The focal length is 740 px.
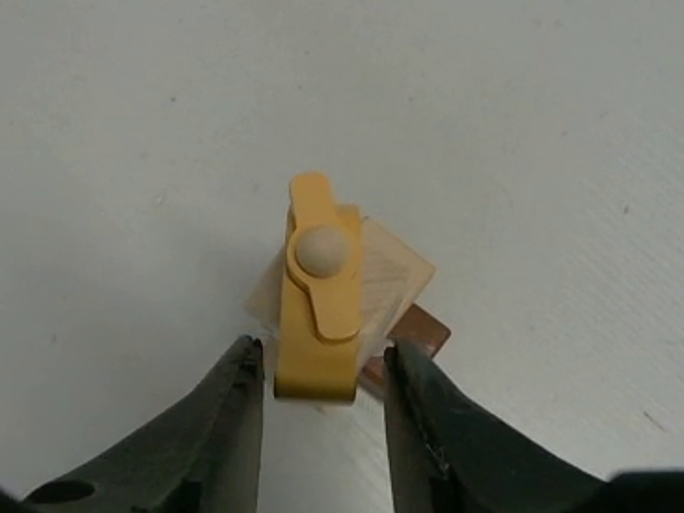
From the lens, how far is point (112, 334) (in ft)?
0.891

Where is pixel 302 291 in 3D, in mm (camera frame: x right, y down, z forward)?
(-8, 7, 140)

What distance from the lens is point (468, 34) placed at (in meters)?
0.309

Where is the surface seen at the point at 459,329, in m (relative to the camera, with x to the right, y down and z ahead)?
(0.043, 0.027, 0.273)

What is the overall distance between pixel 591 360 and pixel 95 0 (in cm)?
25.1

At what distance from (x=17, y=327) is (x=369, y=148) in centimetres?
15.1

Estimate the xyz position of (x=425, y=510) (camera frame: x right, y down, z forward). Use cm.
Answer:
(0.9, 2.8, 8.2)

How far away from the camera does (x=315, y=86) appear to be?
301 mm

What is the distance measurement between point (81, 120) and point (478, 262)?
0.169m

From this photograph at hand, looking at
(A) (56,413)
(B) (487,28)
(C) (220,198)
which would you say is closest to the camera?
(A) (56,413)

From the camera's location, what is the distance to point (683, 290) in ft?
0.912

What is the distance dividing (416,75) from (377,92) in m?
0.018

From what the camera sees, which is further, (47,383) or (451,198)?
(451,198)

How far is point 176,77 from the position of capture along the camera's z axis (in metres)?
0.302

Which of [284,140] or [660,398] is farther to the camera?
[284,140]

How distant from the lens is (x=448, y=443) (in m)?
0.091

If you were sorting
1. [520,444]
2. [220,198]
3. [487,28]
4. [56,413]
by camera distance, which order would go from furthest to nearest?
[487,28], [220,198], [56,413], [520,444]

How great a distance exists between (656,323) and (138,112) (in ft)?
0.717

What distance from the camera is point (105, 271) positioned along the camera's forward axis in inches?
10.95

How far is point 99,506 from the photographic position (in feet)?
0.232

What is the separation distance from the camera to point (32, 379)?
0.875ft

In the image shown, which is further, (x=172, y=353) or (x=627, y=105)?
(x=627, y=105)

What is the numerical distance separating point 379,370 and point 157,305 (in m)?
0.090
